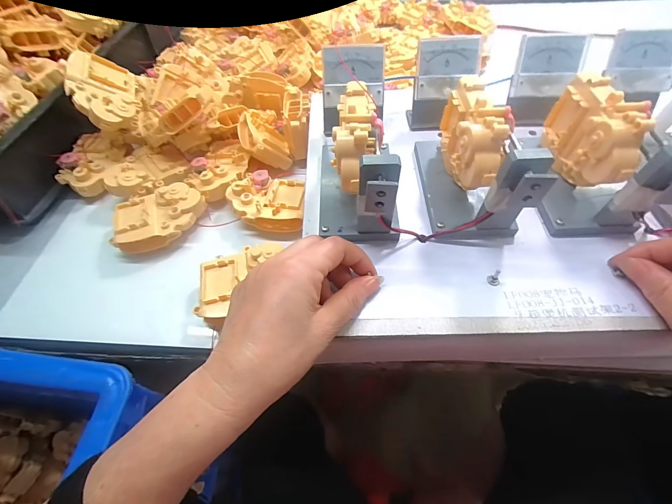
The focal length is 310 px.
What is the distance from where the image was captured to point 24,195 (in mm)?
369

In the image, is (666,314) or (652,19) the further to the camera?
(652,19)

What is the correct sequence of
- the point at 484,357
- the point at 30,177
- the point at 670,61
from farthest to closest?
the point at 30,177, the point at 670,61, the point at 484,357

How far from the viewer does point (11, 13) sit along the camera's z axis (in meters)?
0.415

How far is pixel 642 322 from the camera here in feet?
0.737

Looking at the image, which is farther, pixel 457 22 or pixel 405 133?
pixel 457 22

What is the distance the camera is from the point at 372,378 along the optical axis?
0.865 m

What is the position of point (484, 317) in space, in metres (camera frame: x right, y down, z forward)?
(0.108, 0.048, 0.229)

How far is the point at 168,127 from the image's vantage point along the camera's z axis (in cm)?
37.4

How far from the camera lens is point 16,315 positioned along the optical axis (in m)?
0.325

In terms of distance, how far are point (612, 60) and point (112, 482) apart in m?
0.525

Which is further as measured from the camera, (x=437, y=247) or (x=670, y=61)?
(x=670, y=61)

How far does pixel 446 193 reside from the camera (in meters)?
0.293

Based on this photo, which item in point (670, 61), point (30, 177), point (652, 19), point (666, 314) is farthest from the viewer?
point (652, 19)

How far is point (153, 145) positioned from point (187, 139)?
53 millimetres

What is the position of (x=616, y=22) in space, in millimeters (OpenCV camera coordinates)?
(580, -476, 650)

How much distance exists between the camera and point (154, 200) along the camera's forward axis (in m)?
0.360

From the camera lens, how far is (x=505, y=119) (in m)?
0.235

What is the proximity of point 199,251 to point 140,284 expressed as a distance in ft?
0.231

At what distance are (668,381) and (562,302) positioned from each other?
160mm

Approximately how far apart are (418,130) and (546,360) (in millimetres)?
262

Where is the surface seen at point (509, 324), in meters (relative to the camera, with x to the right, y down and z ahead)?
(0.126, 0.052, 0.227)

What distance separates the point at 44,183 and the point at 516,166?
52.3 cm
